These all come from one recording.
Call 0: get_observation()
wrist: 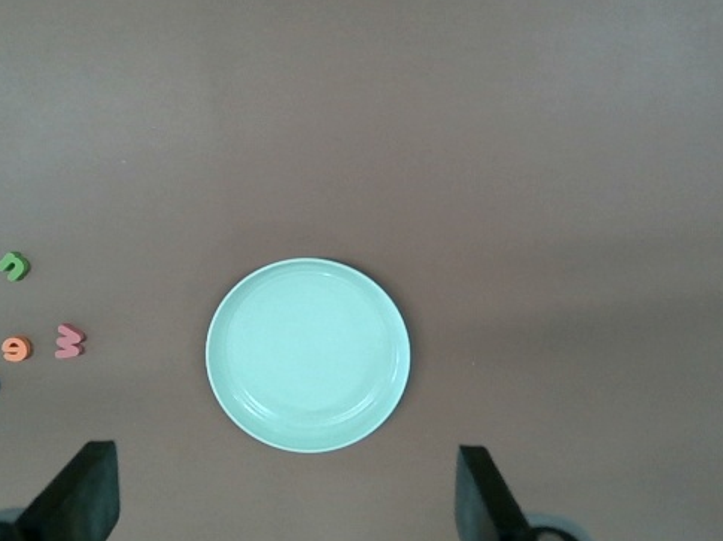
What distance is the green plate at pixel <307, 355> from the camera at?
0.576 metres

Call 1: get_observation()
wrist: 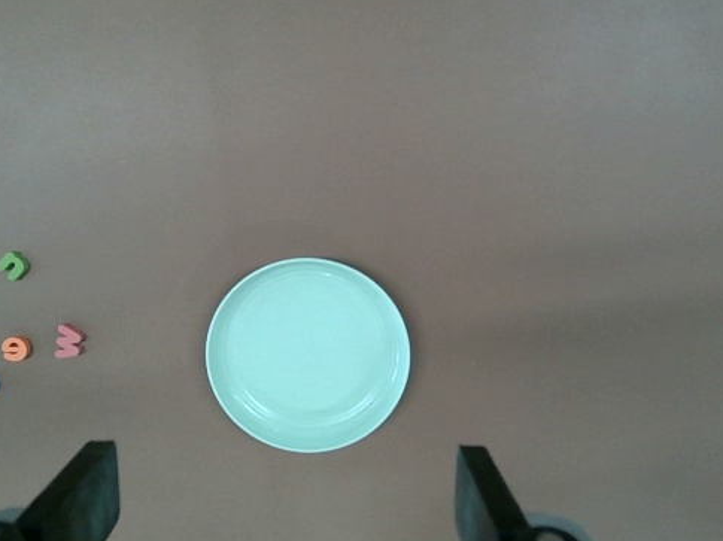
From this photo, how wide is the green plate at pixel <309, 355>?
0.199 metres

